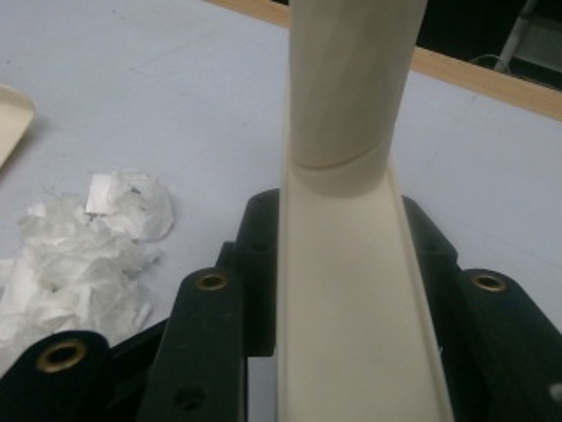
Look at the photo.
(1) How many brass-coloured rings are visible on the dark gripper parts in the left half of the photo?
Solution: Two brass-coloured rings are visible on the dark gripper parts in the left half of the photo.
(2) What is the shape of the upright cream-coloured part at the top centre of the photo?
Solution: The upright cream-coloured part is roughly cylindrical.
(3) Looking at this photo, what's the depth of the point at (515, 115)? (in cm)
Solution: 28.5 centimeters.
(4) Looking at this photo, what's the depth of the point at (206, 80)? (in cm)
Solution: 30.4 centimeters.
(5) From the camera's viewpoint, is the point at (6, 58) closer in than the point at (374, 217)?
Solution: Nope.
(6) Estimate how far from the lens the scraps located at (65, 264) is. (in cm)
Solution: 18.3 centimeters.
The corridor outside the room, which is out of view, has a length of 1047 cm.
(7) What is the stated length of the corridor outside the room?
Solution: The stated length of the corridor is 1047 cm.
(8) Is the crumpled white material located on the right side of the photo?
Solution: No, the crumpled white material is on the left side of the photo.
